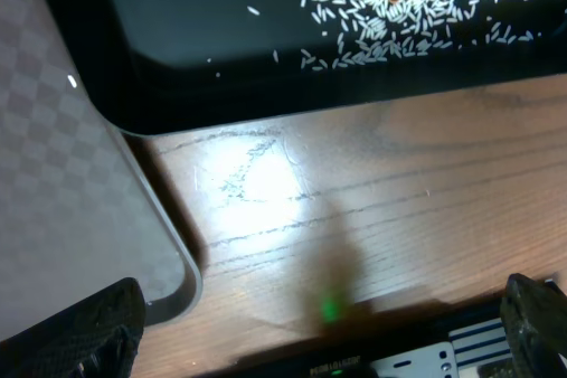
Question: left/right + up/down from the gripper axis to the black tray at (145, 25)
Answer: Left 0.090 metres / up 0.064 metres

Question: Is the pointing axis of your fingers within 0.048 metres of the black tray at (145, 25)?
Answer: No

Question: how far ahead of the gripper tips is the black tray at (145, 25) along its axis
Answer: Around 0.133 metres

